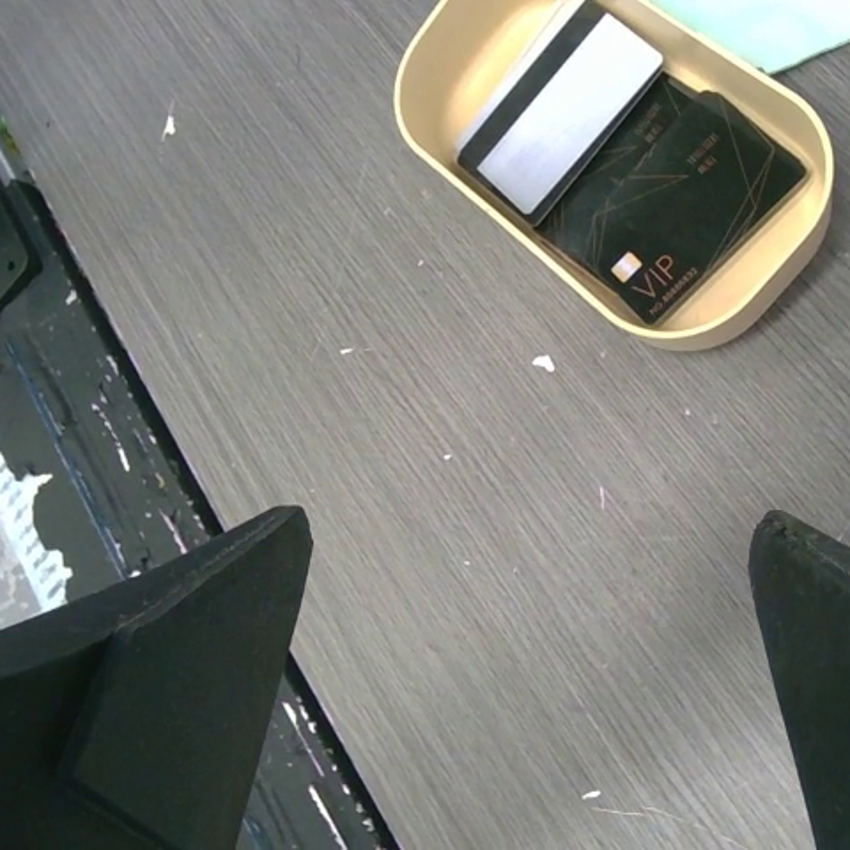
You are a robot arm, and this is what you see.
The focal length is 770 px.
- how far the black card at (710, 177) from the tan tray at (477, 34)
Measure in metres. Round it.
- 0.13 metres
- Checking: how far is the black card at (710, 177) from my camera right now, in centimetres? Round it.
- 31 centimetres
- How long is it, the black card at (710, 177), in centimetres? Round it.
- 8 centimetres
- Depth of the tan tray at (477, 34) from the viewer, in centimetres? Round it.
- 35 centimetres
